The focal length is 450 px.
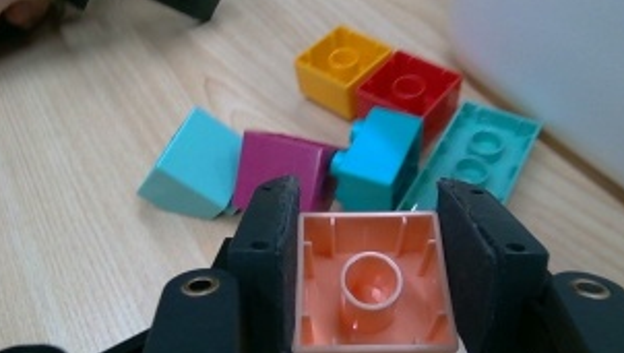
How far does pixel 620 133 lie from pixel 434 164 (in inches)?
2.42

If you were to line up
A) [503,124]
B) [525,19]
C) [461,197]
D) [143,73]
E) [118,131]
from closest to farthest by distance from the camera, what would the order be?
[461,197]
[525,19]
[503,124]
[118,131]
[143,73]

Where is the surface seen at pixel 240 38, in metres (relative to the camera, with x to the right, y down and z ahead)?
(-0.039, -0.077, 0.255)

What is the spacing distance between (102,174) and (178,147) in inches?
2.36

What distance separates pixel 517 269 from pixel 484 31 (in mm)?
132

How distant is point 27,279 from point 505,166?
7.41 inches

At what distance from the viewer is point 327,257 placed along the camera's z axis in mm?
104

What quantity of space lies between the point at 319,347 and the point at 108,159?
0.162 metres

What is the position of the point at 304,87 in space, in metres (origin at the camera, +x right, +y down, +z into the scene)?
(-0.003, -0.040, 0.207)

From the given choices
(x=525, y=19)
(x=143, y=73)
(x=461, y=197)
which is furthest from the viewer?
(x=143, y=73)

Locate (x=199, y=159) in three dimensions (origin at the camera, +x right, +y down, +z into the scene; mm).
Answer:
(-41, -6, 169)

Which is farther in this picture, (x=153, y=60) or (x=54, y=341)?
(x=153, y=60)

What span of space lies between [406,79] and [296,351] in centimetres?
13.1

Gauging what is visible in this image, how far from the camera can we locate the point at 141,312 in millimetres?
159

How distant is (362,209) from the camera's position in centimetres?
16.0

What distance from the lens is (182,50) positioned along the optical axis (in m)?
0.255

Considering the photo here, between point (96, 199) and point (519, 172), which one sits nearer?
point (519, 172)

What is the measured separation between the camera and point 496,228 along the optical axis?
0.256 feet

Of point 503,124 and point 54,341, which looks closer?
point 54,341

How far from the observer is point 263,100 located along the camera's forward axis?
220 millimetres

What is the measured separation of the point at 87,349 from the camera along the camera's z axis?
6.02 inches

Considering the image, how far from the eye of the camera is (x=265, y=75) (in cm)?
23.2

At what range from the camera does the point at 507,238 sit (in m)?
0.075
